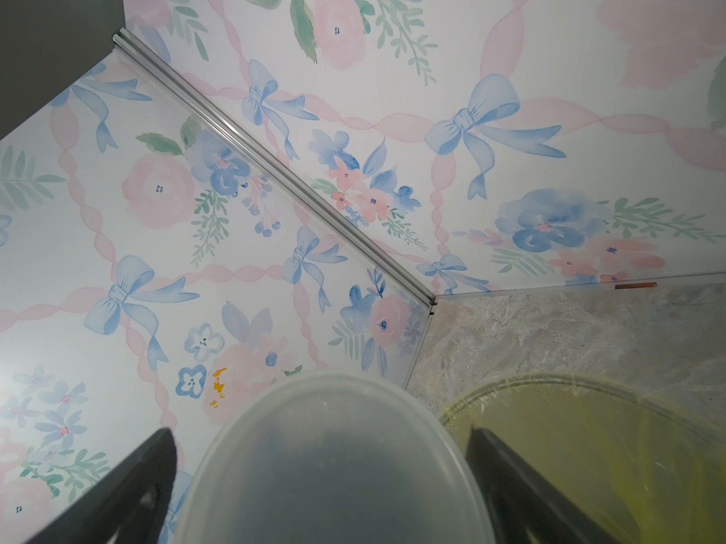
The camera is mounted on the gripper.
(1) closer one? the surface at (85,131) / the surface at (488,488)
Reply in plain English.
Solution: Pretty sure it's the surface at (488,488).
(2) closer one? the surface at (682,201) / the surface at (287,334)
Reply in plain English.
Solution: Pretty sure it's the surface at (682,201).
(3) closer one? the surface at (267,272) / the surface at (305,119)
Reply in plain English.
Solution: Pretty sure it's the surface at (305,119).
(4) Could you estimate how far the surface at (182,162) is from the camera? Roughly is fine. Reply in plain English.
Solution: Around 60 centimetres.
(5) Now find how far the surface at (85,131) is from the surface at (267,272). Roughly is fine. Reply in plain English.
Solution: It's about 42 centimetres.
